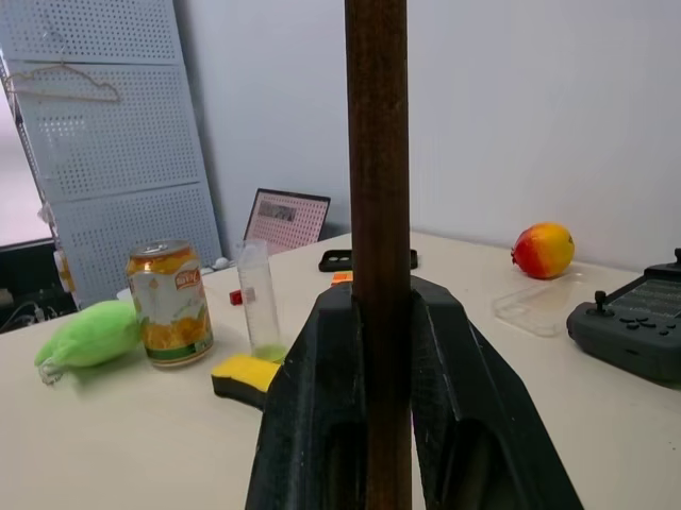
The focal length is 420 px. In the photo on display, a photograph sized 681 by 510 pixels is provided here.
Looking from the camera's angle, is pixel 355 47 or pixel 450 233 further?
pixel 450 233

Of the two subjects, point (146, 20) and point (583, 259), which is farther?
point (146, 20)

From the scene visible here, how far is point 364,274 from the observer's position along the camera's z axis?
0.085m

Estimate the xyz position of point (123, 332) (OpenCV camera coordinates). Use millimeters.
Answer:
(-211, 79, 402)

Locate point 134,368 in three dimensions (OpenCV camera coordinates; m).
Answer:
(-0.205, 0.117, 0.412)

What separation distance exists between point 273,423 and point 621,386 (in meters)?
0.358

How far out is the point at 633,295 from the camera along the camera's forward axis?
397 millimetres

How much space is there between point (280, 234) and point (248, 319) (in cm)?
68.1

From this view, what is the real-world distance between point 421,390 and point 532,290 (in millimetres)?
473

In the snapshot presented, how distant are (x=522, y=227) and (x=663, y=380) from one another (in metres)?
0.345

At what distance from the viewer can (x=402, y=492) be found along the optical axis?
0.307 feet

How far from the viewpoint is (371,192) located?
0.082m

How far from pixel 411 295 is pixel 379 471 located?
4.0 centimetres

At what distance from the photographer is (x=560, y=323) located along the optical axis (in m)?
0.413

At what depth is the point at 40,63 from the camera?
1.142 metres

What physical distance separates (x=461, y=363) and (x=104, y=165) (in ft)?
4.749

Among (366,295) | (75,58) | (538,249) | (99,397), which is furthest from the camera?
(75,58)

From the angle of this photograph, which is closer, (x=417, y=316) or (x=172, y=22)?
(x=417, y=316)

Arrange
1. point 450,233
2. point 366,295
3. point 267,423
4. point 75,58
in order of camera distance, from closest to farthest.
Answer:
point 267,423 < point 366,295 < point 450,233 < point 75,58

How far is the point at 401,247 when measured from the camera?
0.277ft

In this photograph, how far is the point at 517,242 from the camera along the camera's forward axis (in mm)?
537

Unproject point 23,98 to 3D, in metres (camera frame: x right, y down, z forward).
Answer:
(-0.877, -0.428, 1.134)

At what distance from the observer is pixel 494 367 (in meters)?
0.068
